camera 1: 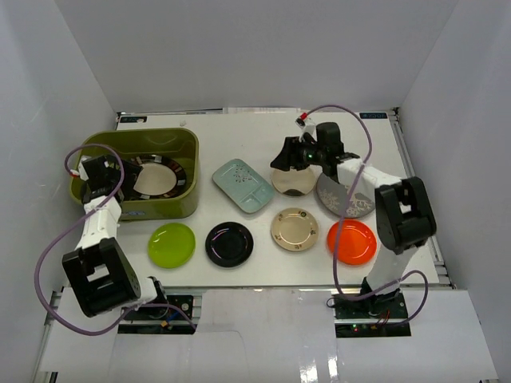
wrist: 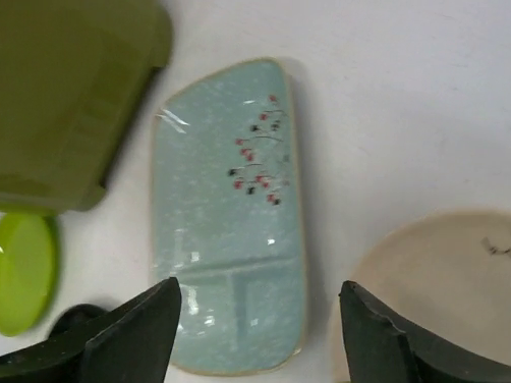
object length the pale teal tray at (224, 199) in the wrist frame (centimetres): 22.1
